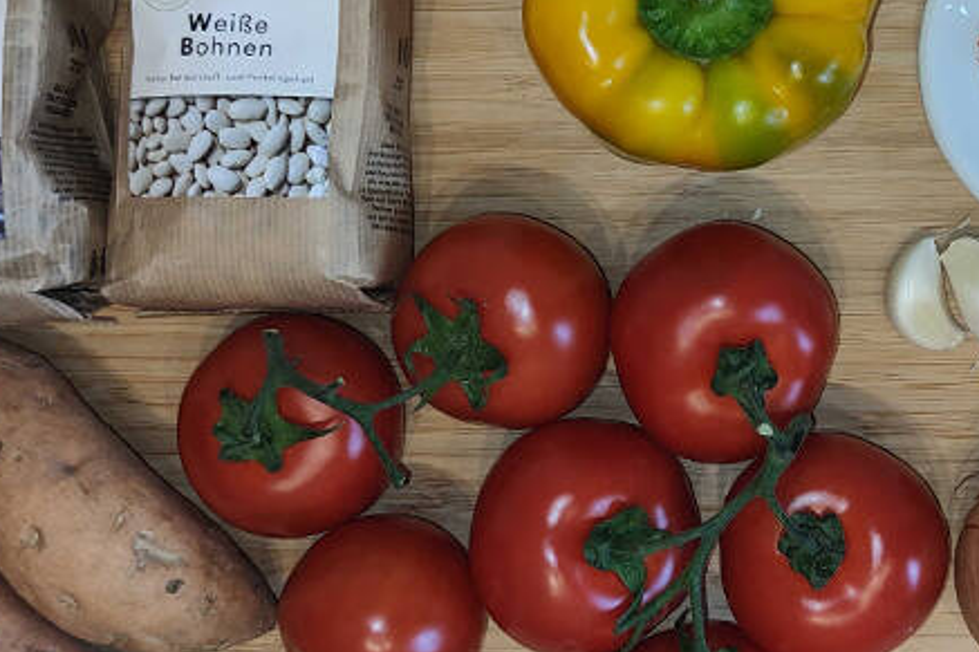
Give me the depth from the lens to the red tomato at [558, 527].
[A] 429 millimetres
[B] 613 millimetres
B
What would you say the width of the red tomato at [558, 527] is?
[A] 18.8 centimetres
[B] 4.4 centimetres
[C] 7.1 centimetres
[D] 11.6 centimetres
C
